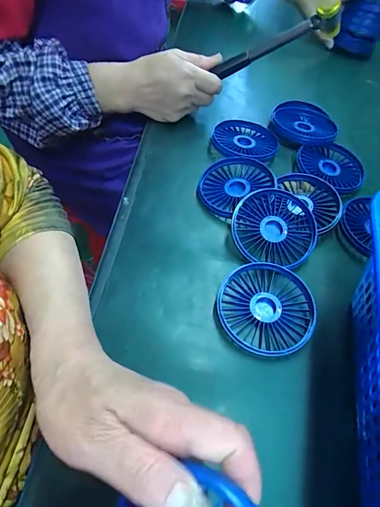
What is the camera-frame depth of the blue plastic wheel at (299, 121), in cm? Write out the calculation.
Edge pixels: (270, 117), (336, 133)
Physical size across the view ≈ 9.8 cm
Size in the image = √((336 - 270)² + (133 - 117)²) = 68 px
Focal length ≈ 340 px
Distance = focal length · physical size / size in the image = 340 · 9.8 / 68 = 49.0 cm
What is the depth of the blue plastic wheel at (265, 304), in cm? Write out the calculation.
Edge pixels: (215, 310), (316, 310)
Physical size across the view ≈ 9.4 cm
Size in the image = 316 - 215 = 101 px
Distance = focal length · physical size / size in the image = 340 · 9.4 / 101 = 31.6 cm
